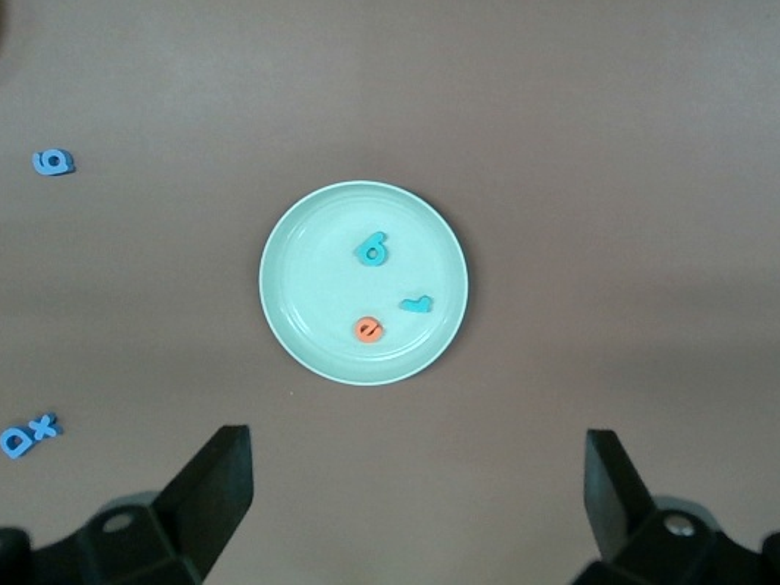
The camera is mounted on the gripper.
**Question:** Please estimate how far the green plate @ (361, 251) lies ahead of the gripper tips along its pointing axis.
[1] 216 mm
[2] 389 mm
**Answer:** 2

**Question:** Operator check: the green plate left or right of TCP?
[1] right
[2] left
**Answer:** 2

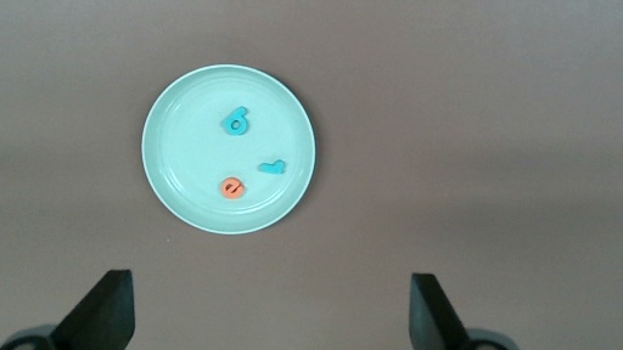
**Question:** Please estimate how far the blue plate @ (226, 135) lies ahead of the gripper tips along its pointing axis.
[1] 392 mm
[2] 664 mm
[3] 1123 mm
[4] 232 mm
**Answer:** 1

**Question:** Operator check: the blue plate left or right of TCP?
[1] right
[2] left
**Answer:** 2

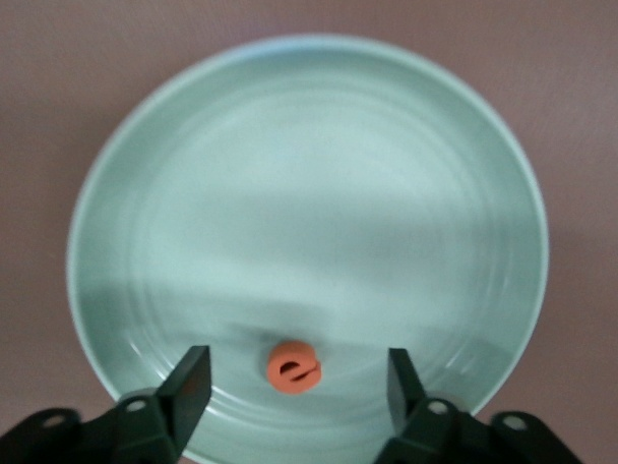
**Question:** Please estimate how far the green plate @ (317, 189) lies ahead of the gripper tips along its pointing axis.
[1] 27 mm
[2] 14 mm
**Answer:** 2

